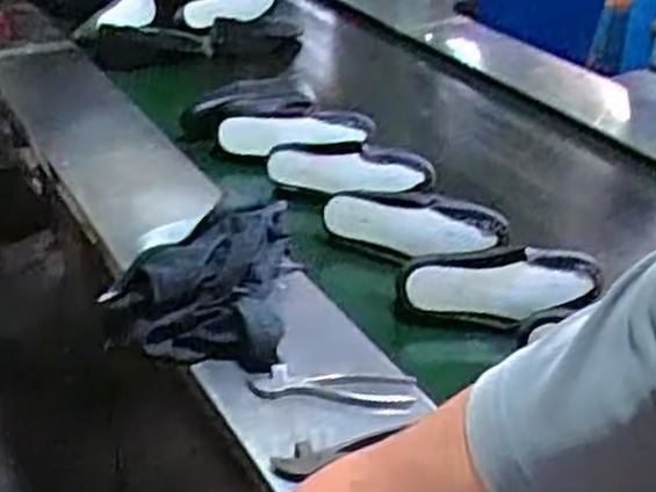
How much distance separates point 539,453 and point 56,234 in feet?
8.357

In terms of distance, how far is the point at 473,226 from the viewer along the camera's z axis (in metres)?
1.405

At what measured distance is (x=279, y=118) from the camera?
1706 mm

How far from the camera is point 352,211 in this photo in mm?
1426

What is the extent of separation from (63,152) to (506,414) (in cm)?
155.7

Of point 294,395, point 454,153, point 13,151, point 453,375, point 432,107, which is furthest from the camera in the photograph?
point 13,151

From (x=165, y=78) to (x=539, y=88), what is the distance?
3.175 ft

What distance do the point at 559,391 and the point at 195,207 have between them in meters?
1.352

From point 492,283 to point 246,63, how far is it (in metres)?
1.421

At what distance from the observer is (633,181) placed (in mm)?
2216

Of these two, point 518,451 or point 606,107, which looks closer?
point 518,451

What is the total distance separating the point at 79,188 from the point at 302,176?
1.802 feet

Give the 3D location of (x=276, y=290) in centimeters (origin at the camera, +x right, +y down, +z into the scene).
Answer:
(-7.2, 6.3, 126.0)

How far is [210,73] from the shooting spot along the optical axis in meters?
2.408

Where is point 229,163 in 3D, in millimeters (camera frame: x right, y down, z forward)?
(-193, -163, 1762)

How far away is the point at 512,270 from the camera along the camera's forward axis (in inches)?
49.59

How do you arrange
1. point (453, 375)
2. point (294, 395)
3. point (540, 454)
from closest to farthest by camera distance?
1. point (540, 454)
2. point (294, 395)
3. point (453, 375)

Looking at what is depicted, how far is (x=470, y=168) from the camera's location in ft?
6.171

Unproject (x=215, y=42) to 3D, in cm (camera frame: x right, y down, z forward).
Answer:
(-30.7, -55.5, 245.0)

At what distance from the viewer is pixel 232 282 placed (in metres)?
1.166

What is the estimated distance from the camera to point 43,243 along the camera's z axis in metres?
2.695

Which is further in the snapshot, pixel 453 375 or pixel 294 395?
pixel 453 375
